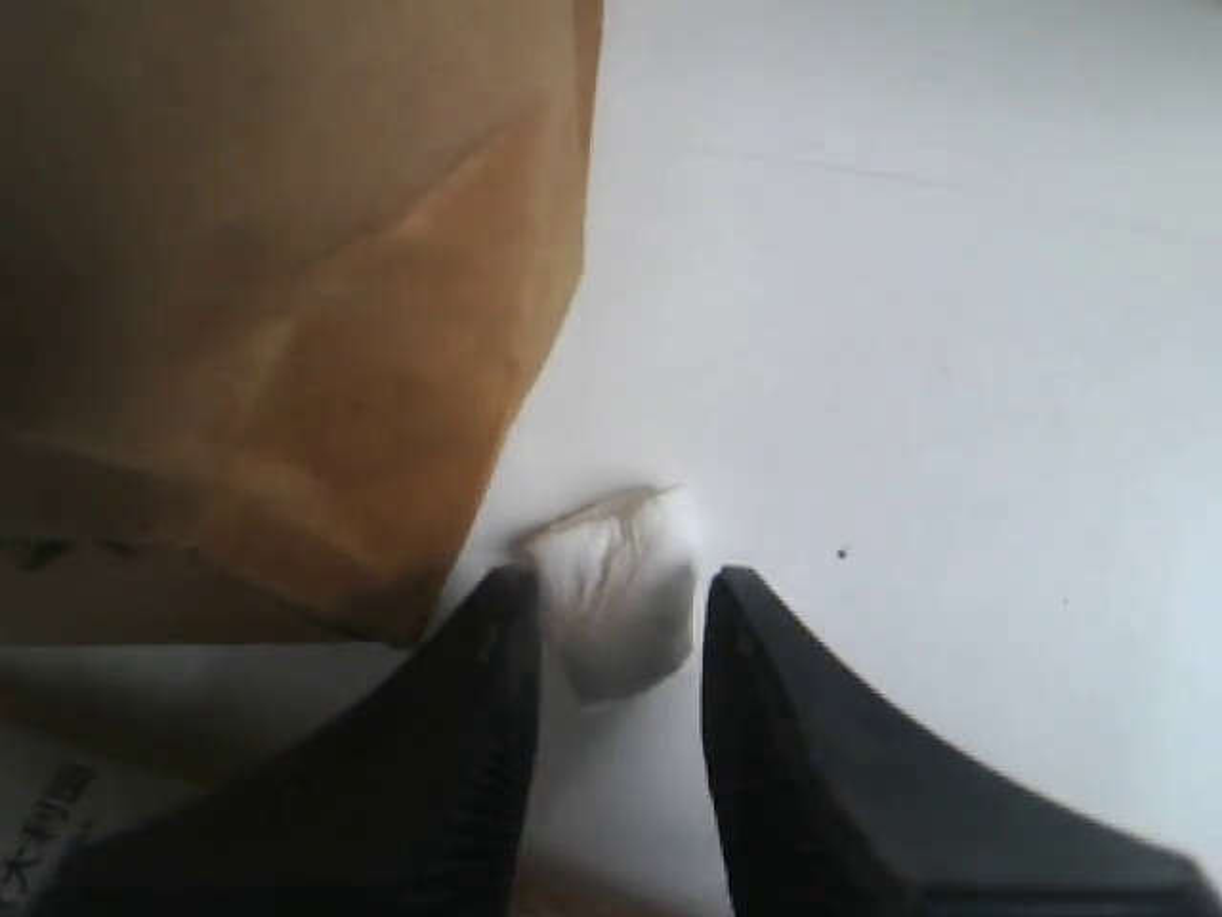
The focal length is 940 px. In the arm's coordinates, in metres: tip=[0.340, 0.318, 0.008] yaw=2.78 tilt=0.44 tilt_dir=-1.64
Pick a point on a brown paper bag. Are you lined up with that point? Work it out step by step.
Brown paper bag: pixel (268, 289)
Going straight down, the gripper lands at: (633, 658)
Gap right in the image ~ -0.022 m
Gap up in the image ~ 0.040 m
Image right, in the arm's axes = (cos(yaw), sin(yaw)) = (cos(2.78), sin(2.78)) = (-0.935, 0.354)
Image up, in the arm's axes = (-sin(yaw), cos(yaw)) = (-0.354, -0.935)
Move = gap right * image right + gap up * image up = -0.022 * (-0.935, 0.354) + 0.040 * (-0.354, -0.935) = (0.006, -0.045) m
New position = tip + move = (0.340, 0.318) + (0.006, -0.045) = (0.346, 0.273) m
Distance to move = sqrt(0.006**2 + (-0.045)**2) = 0.045 m
Lined up (within 0.02 m)? 0.045 >= 0.02, so no
